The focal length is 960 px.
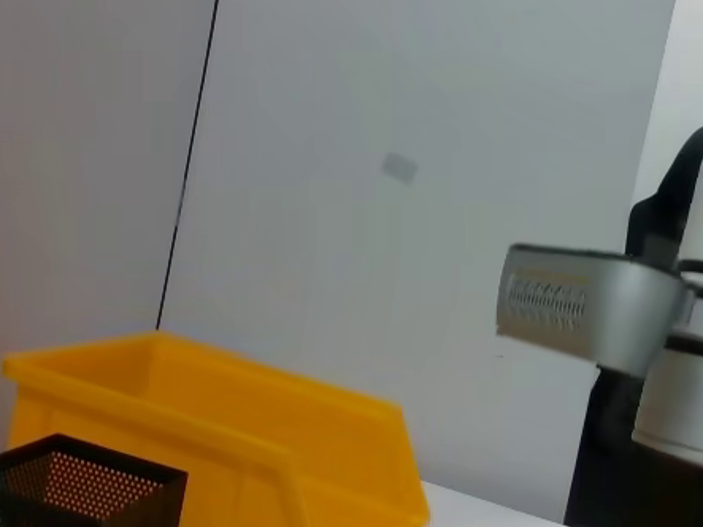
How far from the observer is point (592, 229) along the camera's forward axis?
0.813 meters

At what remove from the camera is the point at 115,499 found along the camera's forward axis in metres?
0.452

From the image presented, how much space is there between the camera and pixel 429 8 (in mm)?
831

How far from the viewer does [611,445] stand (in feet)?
6.859

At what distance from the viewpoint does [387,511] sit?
58.3 cm

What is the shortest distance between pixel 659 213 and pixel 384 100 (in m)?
1.483

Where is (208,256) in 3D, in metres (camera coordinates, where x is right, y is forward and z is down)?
(-0.132, 0.898, -0.007)

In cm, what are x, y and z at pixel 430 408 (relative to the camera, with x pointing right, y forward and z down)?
(7.1, 86.2, 12.9)

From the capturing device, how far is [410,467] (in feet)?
1.908

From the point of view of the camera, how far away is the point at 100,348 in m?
0.601

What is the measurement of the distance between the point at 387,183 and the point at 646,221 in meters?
1.474

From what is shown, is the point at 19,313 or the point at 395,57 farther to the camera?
the point at 395,57

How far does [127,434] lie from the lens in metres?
0.509

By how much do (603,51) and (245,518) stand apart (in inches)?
20.09

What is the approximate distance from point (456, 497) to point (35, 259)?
0.384 m

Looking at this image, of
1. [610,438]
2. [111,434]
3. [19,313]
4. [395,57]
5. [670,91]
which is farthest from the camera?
[670,91]

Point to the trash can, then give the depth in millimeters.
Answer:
(261, 469), 474 millimeters

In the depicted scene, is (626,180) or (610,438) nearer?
(626,180)
